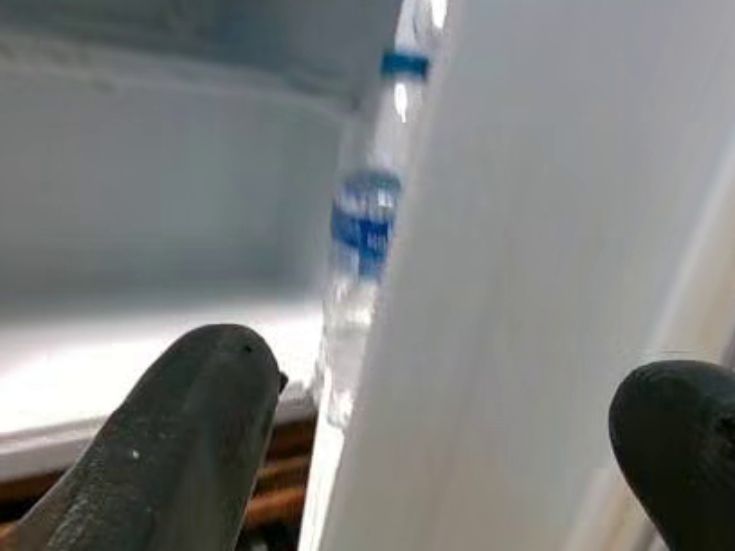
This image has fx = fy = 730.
(1) depth from camera for pixel (256, 339)
In m, please. Return JSON.
Solution: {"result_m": 0.101}
(2) what depth is pixel (227, 503) at
In m, please. Return JSON.
Solution: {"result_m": 0.079}
(3) What's the depth to pixel (379, 314) in m? Return JSON.
Solution: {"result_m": 0.180}
(4) Is the distance from the camera to pixel (290, 497) greater than the distance to pixel (685, 379)? Return JSON.
Solution: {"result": true}
(5) Give an estimate of the distance between pixel (290, 497) and pixel (256, 339). In m, please. Return JSON.
Solution: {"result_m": 0.390}
(6) Is pixel (262, 344) or is pixel (110, 465) the farther one from the camera? Return JSON.
Solution: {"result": "pixel (262, 344)"}
(7) Please give distance of pixel (262, 344) from pixel (110, 465). In m, please. Return JSON.
Solution: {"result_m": 0.038}
